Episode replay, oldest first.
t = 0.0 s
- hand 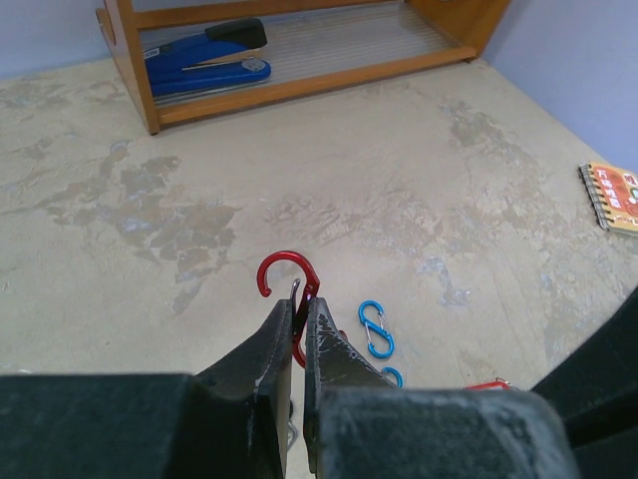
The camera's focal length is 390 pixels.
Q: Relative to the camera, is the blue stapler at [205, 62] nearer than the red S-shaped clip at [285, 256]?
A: no
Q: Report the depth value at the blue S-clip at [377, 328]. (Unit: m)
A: roughly 0.335 meters
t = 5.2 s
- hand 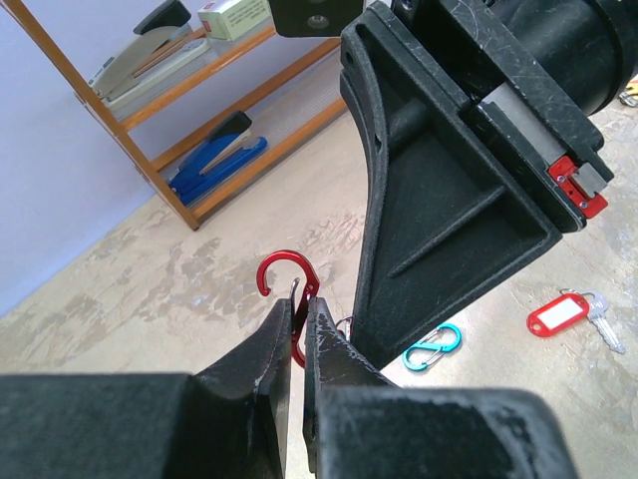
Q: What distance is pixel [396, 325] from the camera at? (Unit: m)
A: roughly 0.138 meters
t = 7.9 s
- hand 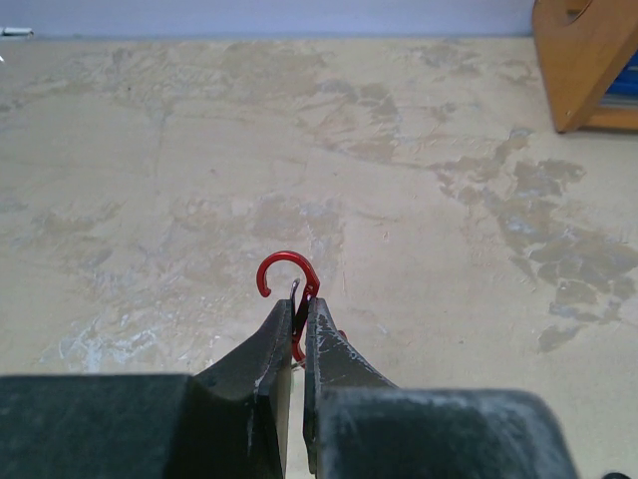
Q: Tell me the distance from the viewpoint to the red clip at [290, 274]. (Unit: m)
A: roughly 0.290 meters
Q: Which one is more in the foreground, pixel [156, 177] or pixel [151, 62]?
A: pixel [156, 177]
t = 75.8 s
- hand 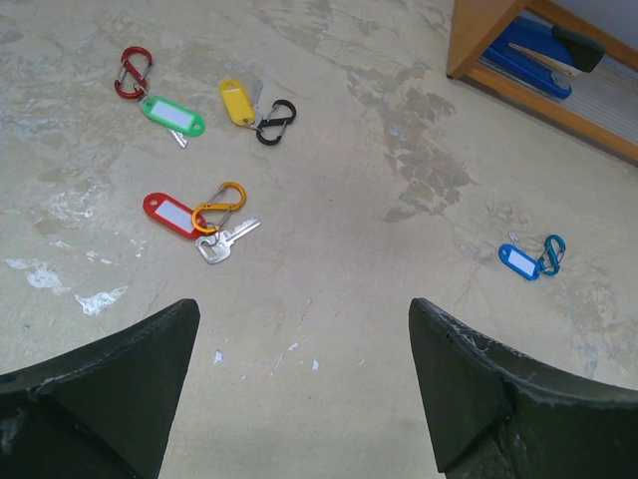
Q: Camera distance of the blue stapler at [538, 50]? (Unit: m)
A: roughly 0.438 meters
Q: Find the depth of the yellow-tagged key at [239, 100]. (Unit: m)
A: roughly 0.335 meters
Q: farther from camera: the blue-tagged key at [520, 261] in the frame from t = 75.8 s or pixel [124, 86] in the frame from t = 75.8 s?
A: the blue-tagged key at [520, 261] in the frame from t = 75.8 s
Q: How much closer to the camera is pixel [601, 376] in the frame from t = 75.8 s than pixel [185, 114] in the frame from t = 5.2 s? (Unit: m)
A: 0.243 meters
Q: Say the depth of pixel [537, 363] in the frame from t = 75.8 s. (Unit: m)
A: roughly 0.086 meters
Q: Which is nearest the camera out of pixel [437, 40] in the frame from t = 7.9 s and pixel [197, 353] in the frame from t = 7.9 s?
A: pixel [197, 353] in the frame from t = 7.9 s
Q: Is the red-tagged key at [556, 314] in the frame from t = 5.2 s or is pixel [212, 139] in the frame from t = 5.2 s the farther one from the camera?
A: pixel [212, 139] in the frame from t = 5.2 s
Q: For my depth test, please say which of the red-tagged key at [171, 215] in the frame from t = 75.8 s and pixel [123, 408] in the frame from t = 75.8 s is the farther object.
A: the red-tagged key at [171, 215] in the frame from t = 75.8 s
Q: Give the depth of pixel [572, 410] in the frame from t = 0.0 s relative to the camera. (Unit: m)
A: roughly 0.108 meters
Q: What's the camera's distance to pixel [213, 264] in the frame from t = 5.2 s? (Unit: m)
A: roughly 0.455 meters
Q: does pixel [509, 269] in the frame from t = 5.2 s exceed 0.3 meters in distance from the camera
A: no
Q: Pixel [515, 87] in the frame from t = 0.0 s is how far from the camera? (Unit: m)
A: roughly 0.588 meters
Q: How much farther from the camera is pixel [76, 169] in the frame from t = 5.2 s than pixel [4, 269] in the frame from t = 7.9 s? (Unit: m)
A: 0.243 meters
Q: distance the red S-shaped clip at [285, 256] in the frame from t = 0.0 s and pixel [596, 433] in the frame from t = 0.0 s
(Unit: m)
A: roughly 0.107 meters
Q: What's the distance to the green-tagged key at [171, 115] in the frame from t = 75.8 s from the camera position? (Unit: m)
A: roughly 0.311 meters
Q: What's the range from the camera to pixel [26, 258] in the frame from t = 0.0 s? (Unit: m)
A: roughly 0.318 meters
